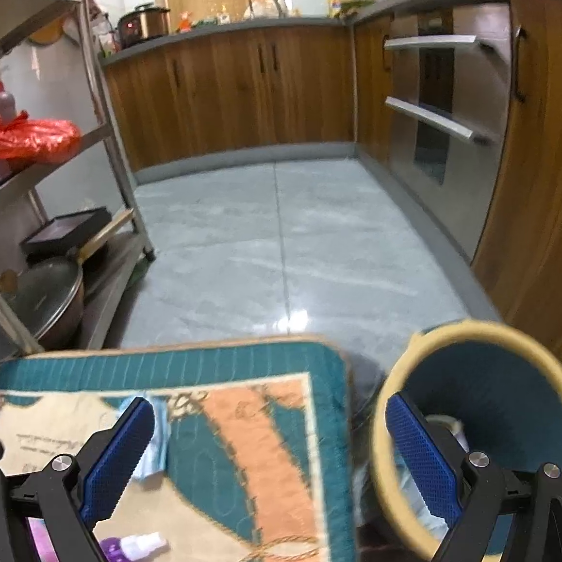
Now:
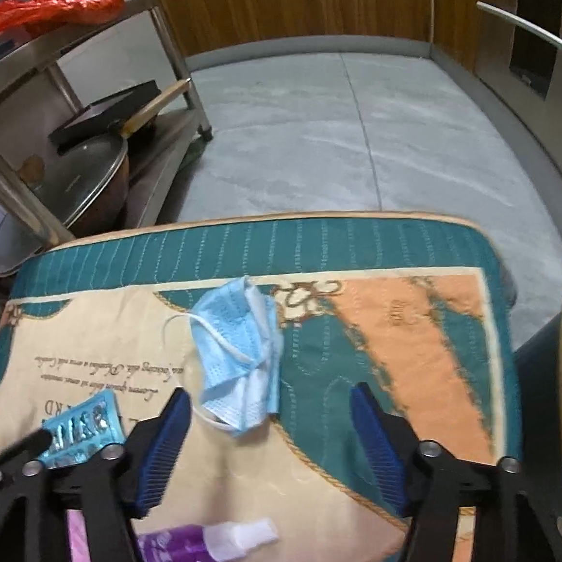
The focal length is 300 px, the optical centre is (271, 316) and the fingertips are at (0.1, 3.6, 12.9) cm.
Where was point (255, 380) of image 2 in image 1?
[149, 449]
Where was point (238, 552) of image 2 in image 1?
[143, 554]
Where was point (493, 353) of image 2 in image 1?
[311, 431]
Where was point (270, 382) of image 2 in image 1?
[159, 451]
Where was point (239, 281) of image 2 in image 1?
[147, 392]
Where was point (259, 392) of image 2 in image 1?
[151, 456]
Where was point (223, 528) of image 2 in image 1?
[132, 538]
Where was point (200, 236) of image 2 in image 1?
[126, 360]
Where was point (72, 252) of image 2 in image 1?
[42, 362]
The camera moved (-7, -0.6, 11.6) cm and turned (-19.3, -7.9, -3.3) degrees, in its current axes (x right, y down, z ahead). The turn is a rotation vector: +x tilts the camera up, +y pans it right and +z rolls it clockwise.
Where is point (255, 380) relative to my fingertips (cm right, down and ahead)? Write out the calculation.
Same point in image 1: (149, 449)
Lens distortion: too large to triangulate
Estimated depth ~ 15.3 cm
Right of the camera = (x - centre x) * depth / focal length = (255 - 271) * 15.3 / 300 = -0.8 cm
Down from the camera = (y - centre y) * depth / focal length = (380 - 316) * 15.3 / 300 = 3.3 cm
From the fingertips = (right, down, depth) - fingertips = (-0.8, 3.3, 15.3) - (0.1, 3.6, 12.9) = (-0.9, -0.3, 2.4) cm
Between the fingers? no
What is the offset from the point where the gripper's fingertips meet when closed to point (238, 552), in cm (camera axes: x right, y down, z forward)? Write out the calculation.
Same point in image 1: (143, 554)
Lens distortion: too large to triangulate
Estimated depth ~ 12.0 cm
Right of the camera ~ -1.7 cm
Down from the camera ~ 12.3 cm
From the fingertips = (right, down, depth) - fingertips = (-1.7, 12.3, 12.0) - (0.1, 3.6, 12.9) = (-1.8, 8.7, -0.9) cm
Between the fingers? no
